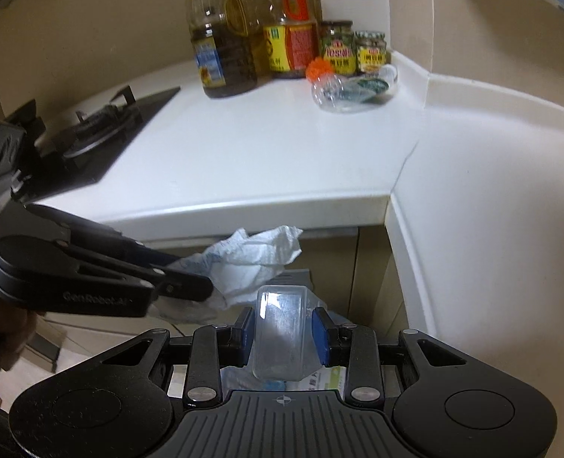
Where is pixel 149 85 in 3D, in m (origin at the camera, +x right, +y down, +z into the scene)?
(-0.381, -0.423, 0.664)

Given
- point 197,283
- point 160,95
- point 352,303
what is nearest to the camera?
point 197,283

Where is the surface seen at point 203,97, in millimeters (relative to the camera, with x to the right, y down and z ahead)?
(-160, -272, 512)

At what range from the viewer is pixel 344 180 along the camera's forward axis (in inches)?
9.94

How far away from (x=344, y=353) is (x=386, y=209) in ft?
0.602

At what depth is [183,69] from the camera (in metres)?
0.652

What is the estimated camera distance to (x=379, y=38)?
417 mm

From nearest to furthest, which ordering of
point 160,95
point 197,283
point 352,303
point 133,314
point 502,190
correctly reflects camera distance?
point 133,314 → point 197,283 → point 502,190 → point 352,303 → point 160,95

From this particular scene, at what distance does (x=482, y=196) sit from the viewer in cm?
21.7

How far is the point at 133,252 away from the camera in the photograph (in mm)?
183

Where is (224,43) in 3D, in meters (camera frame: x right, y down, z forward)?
(-0.101, -0.330, 0.406)

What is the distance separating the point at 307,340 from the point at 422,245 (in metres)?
0.120

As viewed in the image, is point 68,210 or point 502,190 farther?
point 68,210

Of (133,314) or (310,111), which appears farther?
(310,111)

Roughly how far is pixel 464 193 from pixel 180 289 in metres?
0.255

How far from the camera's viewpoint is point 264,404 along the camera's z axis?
51mm

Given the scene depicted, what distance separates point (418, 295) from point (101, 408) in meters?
0.177

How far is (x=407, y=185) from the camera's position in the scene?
0.237 metres

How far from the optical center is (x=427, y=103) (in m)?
0.353

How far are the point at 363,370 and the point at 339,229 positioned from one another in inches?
9.48

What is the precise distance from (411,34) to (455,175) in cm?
31.1

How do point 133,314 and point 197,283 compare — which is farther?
point 197,283

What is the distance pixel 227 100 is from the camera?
471 millimetres
